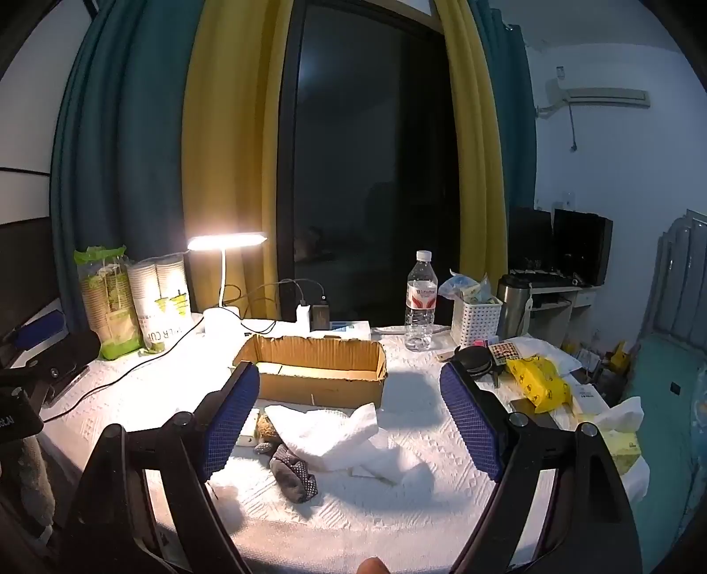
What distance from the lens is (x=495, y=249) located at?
107.6 cm

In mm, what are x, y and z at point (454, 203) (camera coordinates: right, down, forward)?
(462, -376, 1093)

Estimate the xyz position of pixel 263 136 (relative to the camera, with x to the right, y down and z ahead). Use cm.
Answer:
(-24.1, -43.0, 65.2)

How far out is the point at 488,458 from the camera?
0.216ft

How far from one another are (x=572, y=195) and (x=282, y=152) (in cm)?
201.0

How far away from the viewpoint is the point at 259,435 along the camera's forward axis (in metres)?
0.333

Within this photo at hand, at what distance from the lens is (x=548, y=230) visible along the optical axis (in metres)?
1.451

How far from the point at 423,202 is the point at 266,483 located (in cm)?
111.0

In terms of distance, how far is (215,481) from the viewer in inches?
9.98

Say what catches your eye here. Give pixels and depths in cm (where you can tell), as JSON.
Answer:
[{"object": "open brown cardboard box", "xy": [318, 371]}, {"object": "crumpled white cloth", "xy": [329, 431], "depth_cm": 31.7}]

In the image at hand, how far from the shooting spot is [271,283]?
823 mm

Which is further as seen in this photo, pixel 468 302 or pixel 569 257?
pixel 569 257

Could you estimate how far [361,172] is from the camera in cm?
99.5

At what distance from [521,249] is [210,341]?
5.522 ft

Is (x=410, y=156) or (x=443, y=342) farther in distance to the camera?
(x=410, y=156)

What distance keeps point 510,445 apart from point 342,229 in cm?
101.1

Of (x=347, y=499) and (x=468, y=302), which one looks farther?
(x=468, y=302)

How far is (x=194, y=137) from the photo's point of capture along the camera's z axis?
58.8 centimetres
